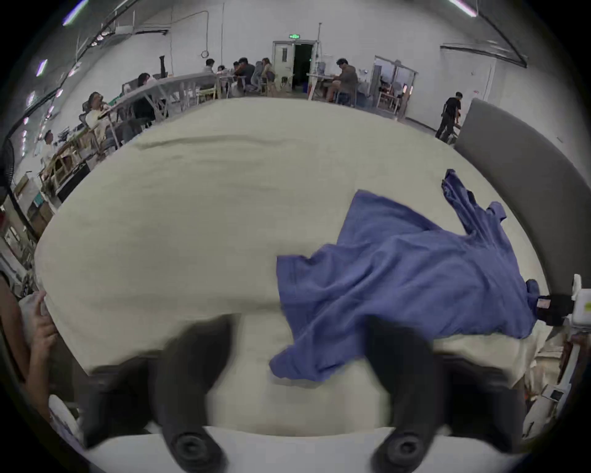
farther of pixel 175,211 and pixel 327,95: Pixel 327,95
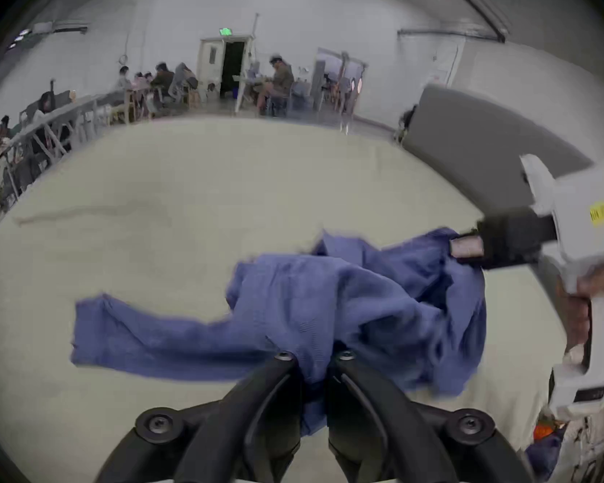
farther of pixel 350,75 and pixel 228,255: Pixel 350,75
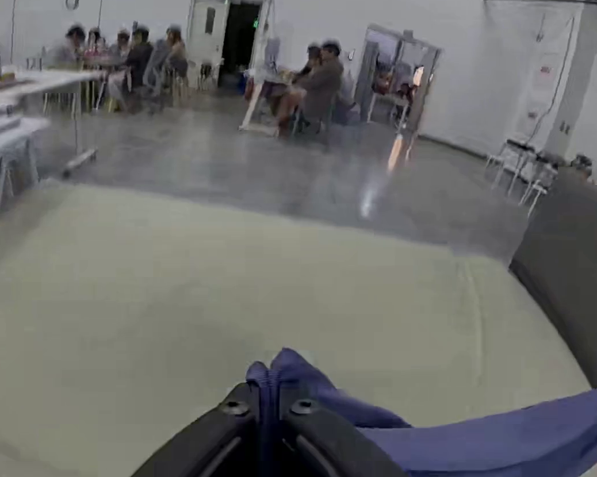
farther of pixel 289,156 and pixel 440,161: Pixel 440,161
